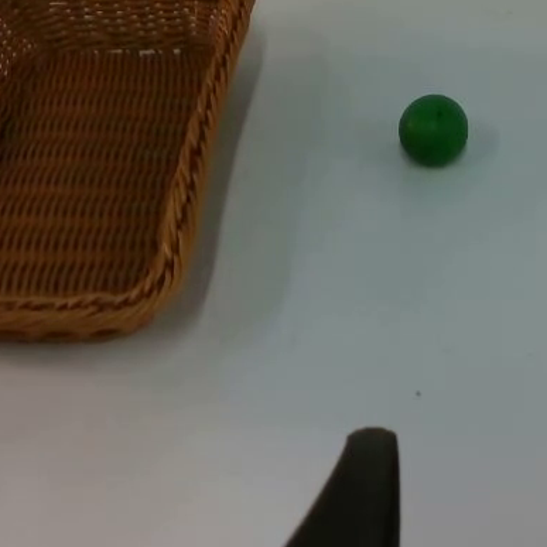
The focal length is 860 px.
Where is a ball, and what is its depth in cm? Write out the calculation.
Pixel: (431, 127)
Edges: (433, 95), (433, 167)
Span in the image = 167 - 95 = 72 px
Real span ≈ 4.5 cm
Distance from the camera = focal length * real span / span in the image = 860 * 4.5 / 72 = 53.8 cm
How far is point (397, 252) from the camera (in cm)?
50.6
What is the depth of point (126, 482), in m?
0.419
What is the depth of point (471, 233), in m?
0.514
